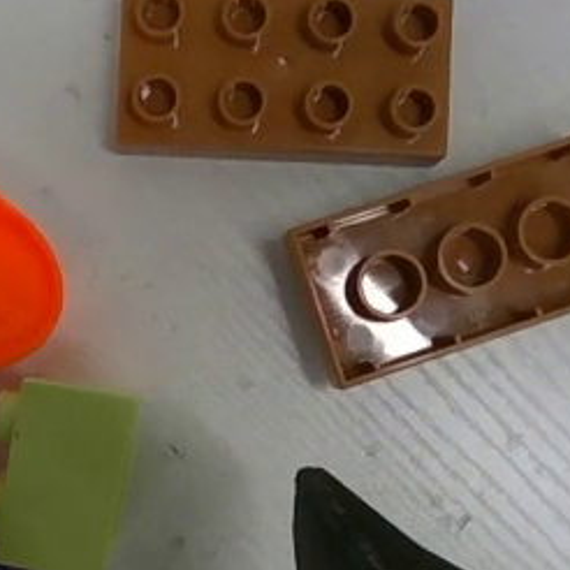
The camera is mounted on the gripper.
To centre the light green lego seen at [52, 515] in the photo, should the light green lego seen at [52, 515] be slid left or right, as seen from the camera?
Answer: right
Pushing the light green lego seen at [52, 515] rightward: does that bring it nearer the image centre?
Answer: yes
